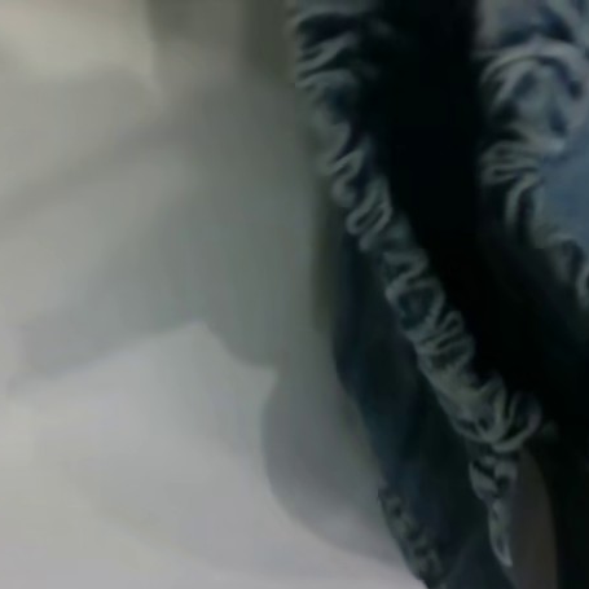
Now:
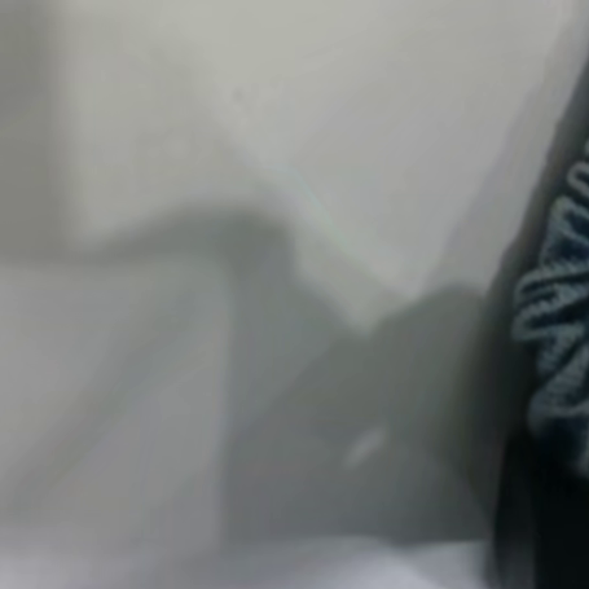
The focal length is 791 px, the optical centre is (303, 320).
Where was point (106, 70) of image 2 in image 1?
out of view
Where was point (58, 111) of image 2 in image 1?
out of view
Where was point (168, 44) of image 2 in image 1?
out of view
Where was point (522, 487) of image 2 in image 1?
on the gripper
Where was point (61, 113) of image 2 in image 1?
out of view
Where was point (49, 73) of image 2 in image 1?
out of view
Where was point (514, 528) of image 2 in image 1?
on the gripper
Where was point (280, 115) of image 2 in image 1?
out of view
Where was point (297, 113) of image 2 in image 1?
out of view
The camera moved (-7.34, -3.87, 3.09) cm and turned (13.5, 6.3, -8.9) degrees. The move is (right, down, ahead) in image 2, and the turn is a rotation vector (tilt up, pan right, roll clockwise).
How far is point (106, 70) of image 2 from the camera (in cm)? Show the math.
In image 1: out of view, so can't triangulate
Depth by eye ~ 8.1 cm
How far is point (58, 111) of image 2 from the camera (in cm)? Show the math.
In image 1: out of view, so can't triangulate
Depth by eye ~ 8.0 cm
